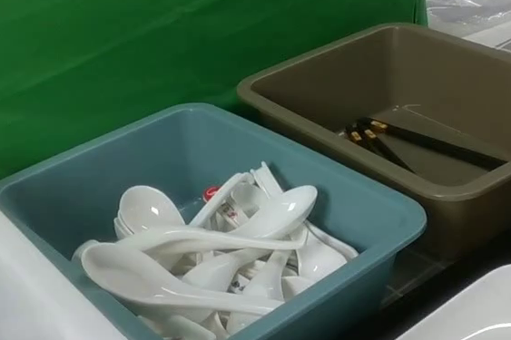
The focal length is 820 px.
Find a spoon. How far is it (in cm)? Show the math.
Location: (123, 271)
Opposite edges: (80, 257), (235, 312)
Span in pixels = √((235 - 80)² + (312 - 257)²) = 164 px
Physical span ≈ 11.5 cm
Distance from the camera = focal length · physical span / span in pixels = 820 · 11.5 / 164 = 57.5 cm
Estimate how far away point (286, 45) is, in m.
0.856
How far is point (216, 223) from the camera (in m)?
0.667
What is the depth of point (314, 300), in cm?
52.9
